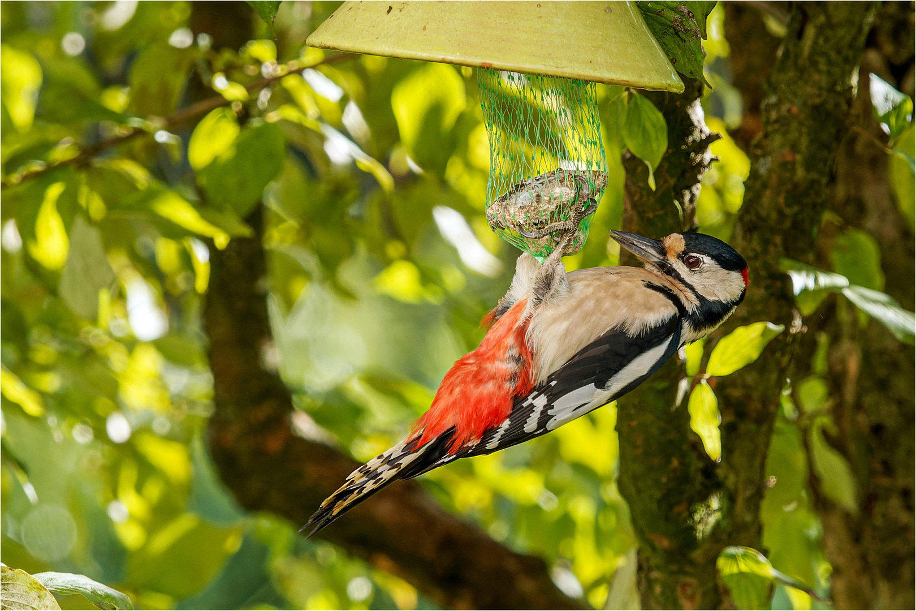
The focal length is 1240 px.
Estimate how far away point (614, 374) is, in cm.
49.3
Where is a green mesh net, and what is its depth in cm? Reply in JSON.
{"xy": [541, 159], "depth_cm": 53.6}
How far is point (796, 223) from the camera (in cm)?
55.9
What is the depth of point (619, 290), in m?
0.500
